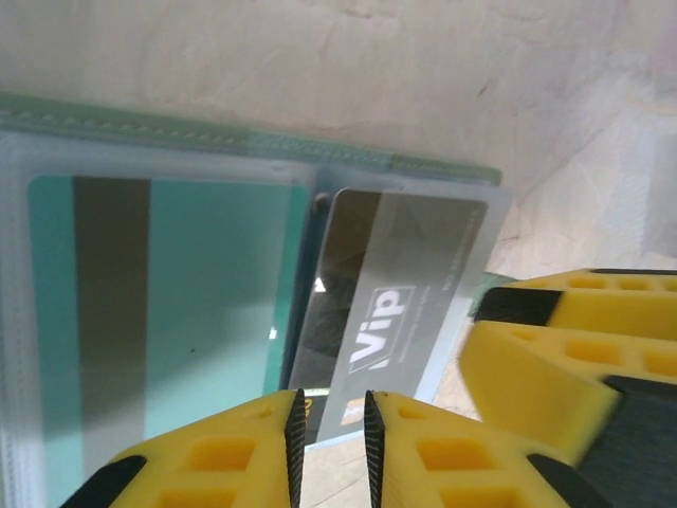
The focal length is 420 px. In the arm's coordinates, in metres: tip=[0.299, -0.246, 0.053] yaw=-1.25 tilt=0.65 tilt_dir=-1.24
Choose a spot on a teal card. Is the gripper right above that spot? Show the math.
Teal card: pixel (201, 307)
Spot straight below the gripper: (276, 353)
Gap right in the picture ≈ -0.017 m
Gap up in the picture ≈ 0.021 m
Picture right, in the arm's axes = (cos(yaw), sin(yaw)) = (cos(-1.25), sin(-1.25)) = (0.315, -0.949)
Picture up, in the arm's axes = (-sin(yaw), cos(yaw)) = (0.949, 0.315)
Move = gap right × picture right + gap up × picture up = -0.017 × (0.315, -0.949) + 0.021 × (0.949, 0.315) = (0.015, 0.023) m
Goal = tip + move = (0.299, -0.246) + (0.015, 0.023) = (0.314, -0.223) m
Length of the move = √(0.015² + 0.023²) = 0.027 m
Lined up (within 0.02 m)? 0.027 ≥ 0.02, so no
